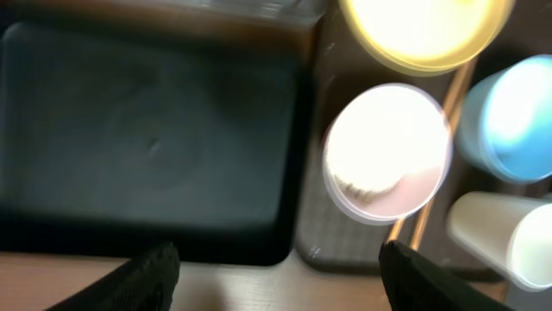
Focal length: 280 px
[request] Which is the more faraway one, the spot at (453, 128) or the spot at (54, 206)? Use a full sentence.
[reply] When the spot at (453, 128) and the spot at (54, 206) are compared by camera distance, the farther is the spot at (453, 128).
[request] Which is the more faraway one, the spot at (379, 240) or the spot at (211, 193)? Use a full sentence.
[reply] When the spot at (379, 240) and the spot at (211, 193) are compared by camera distance, the farther is the spot at (379, 240).
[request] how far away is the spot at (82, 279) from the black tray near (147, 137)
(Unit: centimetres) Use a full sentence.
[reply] The distance of the black tray near (147, 137) from the spot at (82, 279) is about 14.7 centimetres.
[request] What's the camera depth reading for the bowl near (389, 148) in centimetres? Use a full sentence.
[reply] From where the picture was taken, the bowl near (389, 148) is about 28.7 centimetres away.
